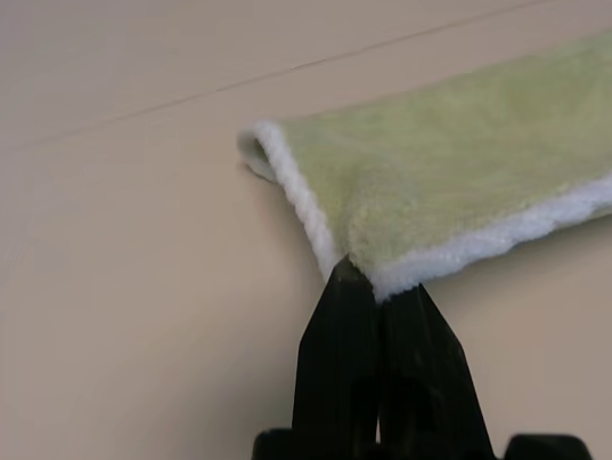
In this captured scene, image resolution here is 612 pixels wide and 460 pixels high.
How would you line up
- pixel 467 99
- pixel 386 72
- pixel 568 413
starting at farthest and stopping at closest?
pixel 386 72, pixel 467 99, pixel 568 413

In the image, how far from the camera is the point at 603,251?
201 mm

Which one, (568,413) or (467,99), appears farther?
(467,99)

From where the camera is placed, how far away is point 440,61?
1.003ft

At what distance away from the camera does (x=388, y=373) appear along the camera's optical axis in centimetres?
7.9

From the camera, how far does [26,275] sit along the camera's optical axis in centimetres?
23.4

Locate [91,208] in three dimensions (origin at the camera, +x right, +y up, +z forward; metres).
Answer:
(-0.121, 0.012, 0.258)

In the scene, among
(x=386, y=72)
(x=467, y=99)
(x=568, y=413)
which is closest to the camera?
(x=568, y=413)

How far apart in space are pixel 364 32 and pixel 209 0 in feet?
0.52

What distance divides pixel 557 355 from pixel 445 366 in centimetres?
12.8

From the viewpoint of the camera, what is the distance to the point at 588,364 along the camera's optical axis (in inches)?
6.77

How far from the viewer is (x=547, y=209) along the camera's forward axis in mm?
153

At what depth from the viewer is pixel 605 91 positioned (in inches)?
8.11

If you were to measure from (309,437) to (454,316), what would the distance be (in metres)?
0.14

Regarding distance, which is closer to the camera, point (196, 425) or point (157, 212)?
point (196, 425)

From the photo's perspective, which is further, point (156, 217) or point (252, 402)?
point (156, 217)

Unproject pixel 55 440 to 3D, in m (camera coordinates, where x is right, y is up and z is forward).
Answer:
(-0.099, -0.083, 0.181)

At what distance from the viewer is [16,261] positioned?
0.24m

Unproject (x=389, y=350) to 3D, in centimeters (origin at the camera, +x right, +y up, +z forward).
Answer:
(1.5, -2.2, 8.1)

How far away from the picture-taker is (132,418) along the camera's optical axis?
0.599 feet

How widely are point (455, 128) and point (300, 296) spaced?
4.15 inches

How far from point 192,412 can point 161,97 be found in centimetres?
22.2

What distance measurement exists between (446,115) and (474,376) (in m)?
0.12
